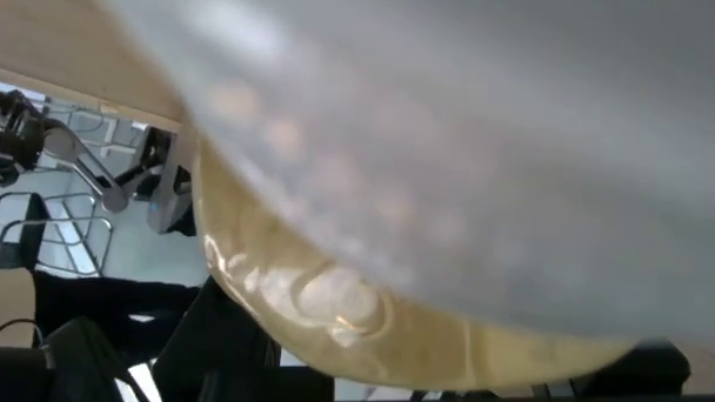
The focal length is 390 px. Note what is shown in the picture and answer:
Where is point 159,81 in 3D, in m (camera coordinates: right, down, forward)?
(-0.322, -0.194, 0.619)

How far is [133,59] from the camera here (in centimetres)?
58.5

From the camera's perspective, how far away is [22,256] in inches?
96.31

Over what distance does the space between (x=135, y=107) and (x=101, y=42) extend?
103 mm

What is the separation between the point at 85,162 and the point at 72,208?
1.514 metres

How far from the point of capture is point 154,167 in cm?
182.8

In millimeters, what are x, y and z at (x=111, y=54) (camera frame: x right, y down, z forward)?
(-367, -218, 565)

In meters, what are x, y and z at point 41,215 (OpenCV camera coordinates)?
(-2.125, 0.099, 2.546)

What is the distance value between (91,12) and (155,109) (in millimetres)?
158

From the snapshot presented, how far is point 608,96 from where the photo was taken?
0.115 meters

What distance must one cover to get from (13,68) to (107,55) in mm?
112

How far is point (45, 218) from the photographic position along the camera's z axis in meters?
2.563

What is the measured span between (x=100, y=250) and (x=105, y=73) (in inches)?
107.50

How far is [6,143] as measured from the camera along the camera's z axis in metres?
1.252

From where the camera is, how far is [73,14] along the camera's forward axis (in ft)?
1.703

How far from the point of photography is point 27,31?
0.497 m

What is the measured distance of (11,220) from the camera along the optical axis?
2465mm

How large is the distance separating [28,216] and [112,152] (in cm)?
74.0
